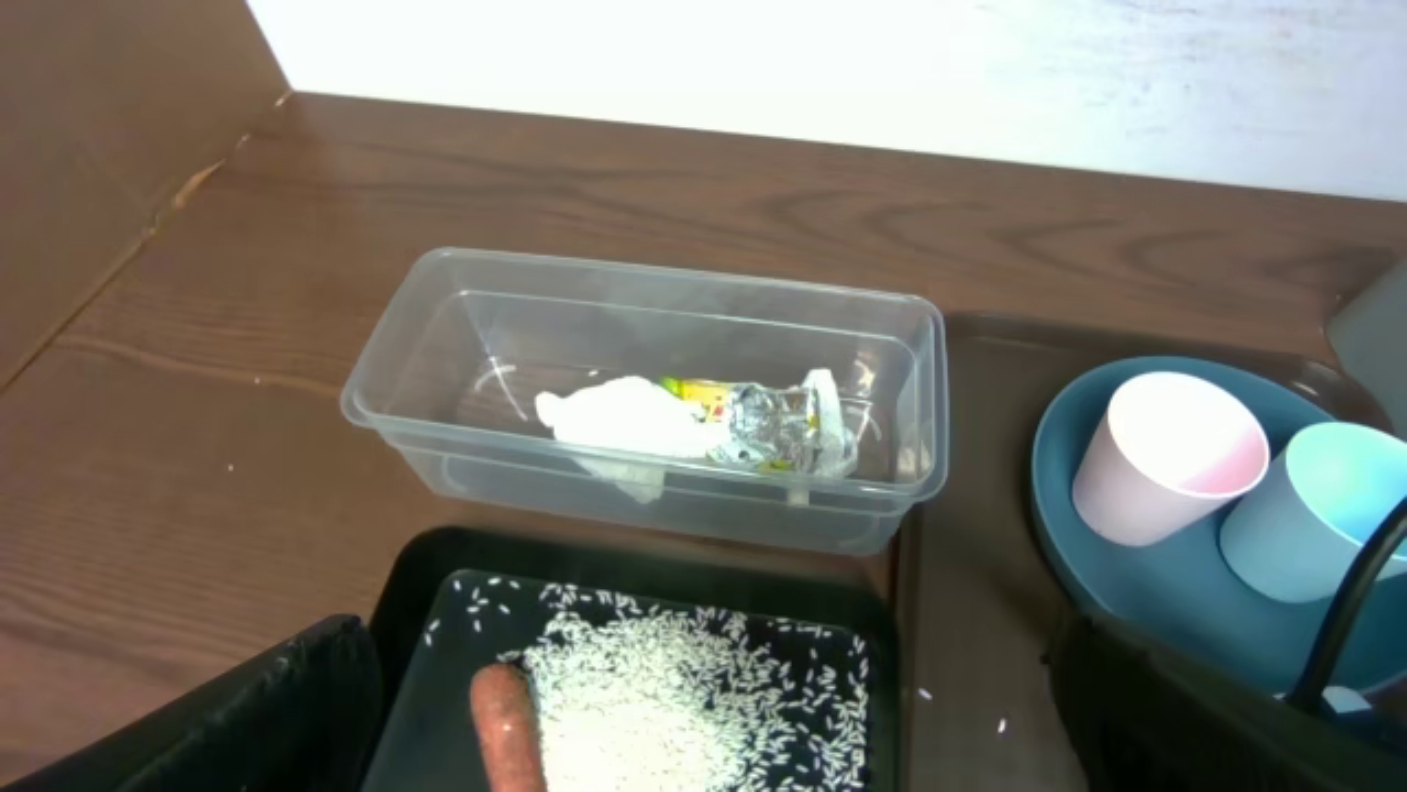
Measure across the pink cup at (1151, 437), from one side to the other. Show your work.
Actual size ≈ 7.4 cm
Opposite edges: (1122, 386), (1197, 518)
Size in pixels = sqrt((1197 - 1122)^2 + (518 - 386)^2) = 152 px
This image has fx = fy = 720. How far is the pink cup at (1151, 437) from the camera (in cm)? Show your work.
Distance = focal length * actual size / size in pixels = 720 * 7.4 / 152 = 35.1 cm
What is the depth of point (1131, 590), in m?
0.40
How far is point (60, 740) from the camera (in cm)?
37.4
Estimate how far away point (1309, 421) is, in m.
0.41
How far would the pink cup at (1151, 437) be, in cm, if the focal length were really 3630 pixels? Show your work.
Distance = focal length * actual size / size in pixels = 3630 * 7.4 / 152 = 176.7 cm
